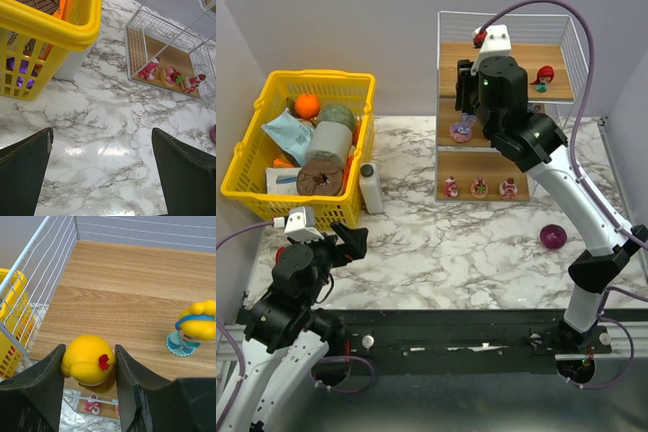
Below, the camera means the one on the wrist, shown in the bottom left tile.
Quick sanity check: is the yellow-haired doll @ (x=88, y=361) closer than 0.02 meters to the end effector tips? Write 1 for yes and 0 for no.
0
